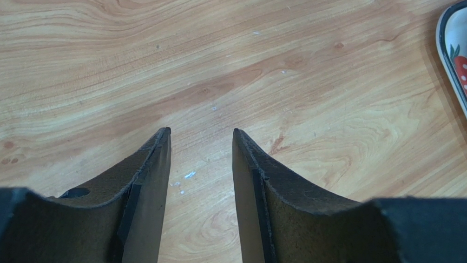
Straight-line range from the fingertips to the white strawberry tray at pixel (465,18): 0.326m.
